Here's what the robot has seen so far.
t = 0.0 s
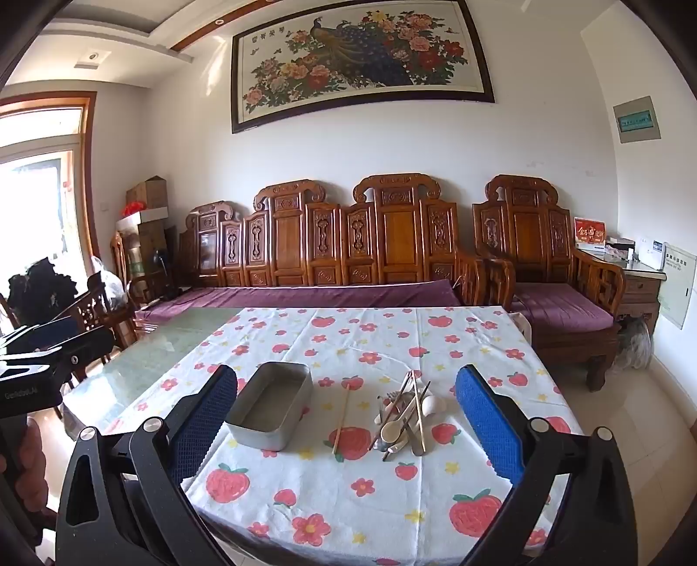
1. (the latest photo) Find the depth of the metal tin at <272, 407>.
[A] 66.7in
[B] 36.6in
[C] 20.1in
C
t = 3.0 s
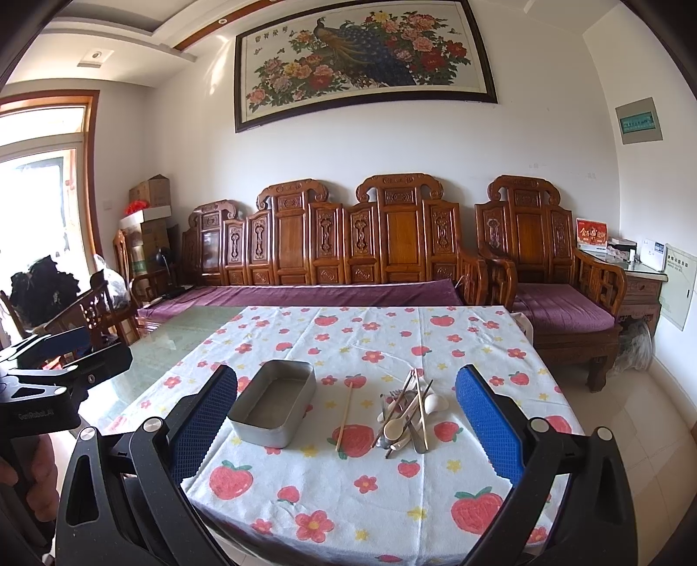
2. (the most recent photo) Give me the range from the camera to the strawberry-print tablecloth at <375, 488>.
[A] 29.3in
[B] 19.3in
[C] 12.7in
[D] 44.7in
C
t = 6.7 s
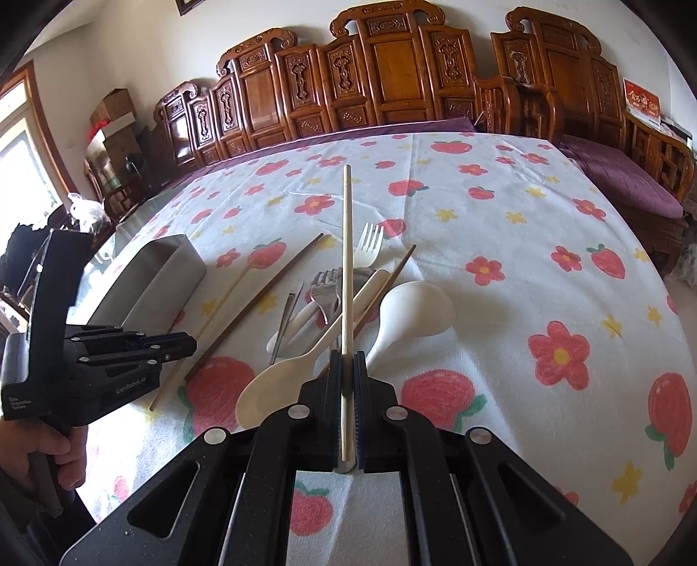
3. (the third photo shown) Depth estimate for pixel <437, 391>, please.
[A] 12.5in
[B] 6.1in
B
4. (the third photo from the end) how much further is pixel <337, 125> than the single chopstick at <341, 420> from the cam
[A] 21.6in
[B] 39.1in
B
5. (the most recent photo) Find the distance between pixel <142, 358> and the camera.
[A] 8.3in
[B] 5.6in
B
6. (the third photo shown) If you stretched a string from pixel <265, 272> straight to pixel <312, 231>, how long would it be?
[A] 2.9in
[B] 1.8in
A
